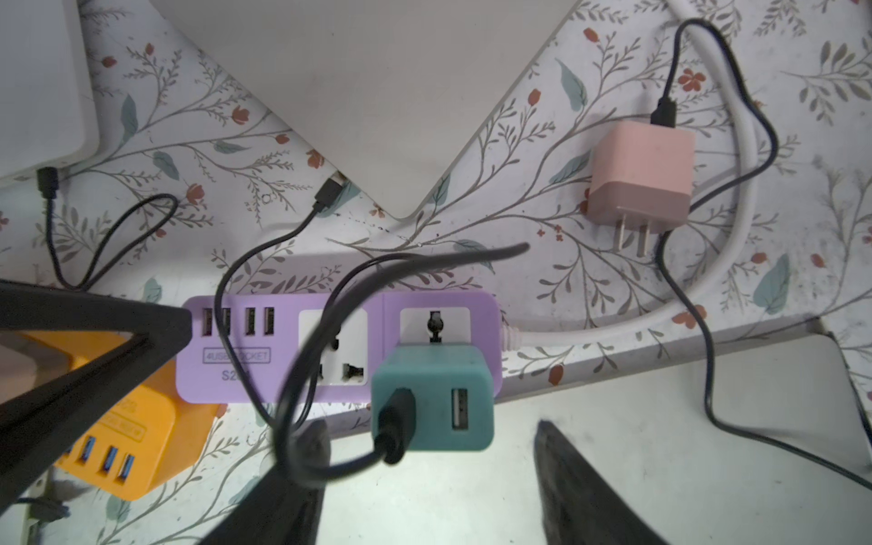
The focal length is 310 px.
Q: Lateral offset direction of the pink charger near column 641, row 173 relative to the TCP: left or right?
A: right
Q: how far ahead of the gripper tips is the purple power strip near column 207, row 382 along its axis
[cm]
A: 4.6 cm
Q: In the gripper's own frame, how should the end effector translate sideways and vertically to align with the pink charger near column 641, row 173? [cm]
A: right by 10.3 cm / up by 5.9 cm
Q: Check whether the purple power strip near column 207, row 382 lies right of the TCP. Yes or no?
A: no
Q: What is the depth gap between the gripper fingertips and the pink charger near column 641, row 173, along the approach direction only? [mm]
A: 94 mm
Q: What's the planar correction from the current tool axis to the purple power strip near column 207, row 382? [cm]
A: left by 11.1 cm / down by 2.6 cm
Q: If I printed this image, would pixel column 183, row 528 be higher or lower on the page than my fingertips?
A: lower
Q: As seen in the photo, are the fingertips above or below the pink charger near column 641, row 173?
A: below
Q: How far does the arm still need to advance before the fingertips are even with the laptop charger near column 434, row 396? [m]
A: 0.008 m
